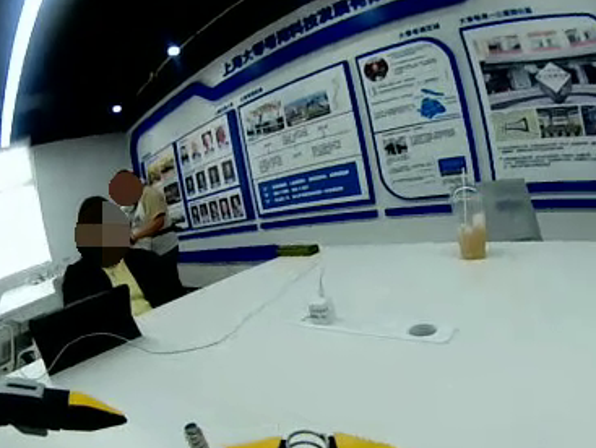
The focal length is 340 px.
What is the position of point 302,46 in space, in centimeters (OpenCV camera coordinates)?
(2.7, -142.6, 245.9)

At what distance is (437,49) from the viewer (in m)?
1.840

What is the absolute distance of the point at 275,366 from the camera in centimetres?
42.7

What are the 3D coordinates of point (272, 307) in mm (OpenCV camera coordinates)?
(-54, 169, 678)

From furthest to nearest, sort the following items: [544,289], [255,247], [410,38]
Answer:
1. [255,247]
2. [410,38]
3. [544,289]

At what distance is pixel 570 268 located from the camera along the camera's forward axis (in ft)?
1.769

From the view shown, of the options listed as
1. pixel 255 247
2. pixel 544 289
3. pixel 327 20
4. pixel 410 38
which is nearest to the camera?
pixel 544 289

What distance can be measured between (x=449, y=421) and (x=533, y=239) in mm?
1465

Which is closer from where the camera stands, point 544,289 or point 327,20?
point 544,289

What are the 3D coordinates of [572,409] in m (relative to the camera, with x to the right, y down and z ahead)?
(0.251, 0.157, 0.199)

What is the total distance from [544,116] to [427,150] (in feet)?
2.631

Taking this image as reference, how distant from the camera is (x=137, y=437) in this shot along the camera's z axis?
294 millimetres

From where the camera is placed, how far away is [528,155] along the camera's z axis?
5.390ft

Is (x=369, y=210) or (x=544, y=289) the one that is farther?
(x=369, y=210)

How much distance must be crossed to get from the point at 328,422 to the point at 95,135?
17.269ft

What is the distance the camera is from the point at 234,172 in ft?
10.646

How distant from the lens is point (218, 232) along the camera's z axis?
361.9 centimetres

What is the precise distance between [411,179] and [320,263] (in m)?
1.424

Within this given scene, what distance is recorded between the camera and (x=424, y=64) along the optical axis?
1.924 m

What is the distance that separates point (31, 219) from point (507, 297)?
4951mm

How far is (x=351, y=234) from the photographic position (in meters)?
2.577

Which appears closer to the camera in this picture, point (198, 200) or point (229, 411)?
point (229, 411)

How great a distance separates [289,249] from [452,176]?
132.5 cm
